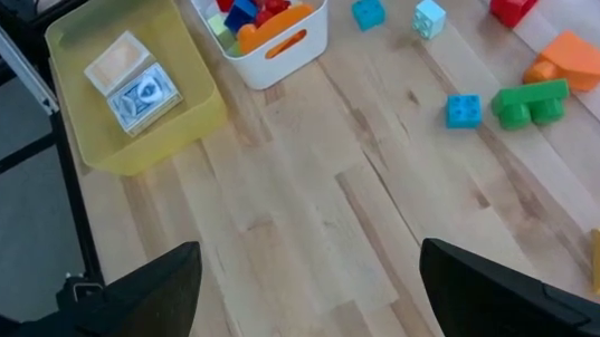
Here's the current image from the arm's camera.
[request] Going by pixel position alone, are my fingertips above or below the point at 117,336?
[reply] above
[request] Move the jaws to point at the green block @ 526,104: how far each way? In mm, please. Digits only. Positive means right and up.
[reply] [+242, +15]
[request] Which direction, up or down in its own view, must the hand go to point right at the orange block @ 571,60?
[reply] up
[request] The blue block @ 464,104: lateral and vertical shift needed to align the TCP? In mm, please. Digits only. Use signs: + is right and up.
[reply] [+186, +12]
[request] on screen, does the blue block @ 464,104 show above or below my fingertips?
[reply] above
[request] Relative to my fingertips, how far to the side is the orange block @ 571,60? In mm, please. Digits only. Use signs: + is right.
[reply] +288
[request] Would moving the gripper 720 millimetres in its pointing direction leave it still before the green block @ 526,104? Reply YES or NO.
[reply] NO
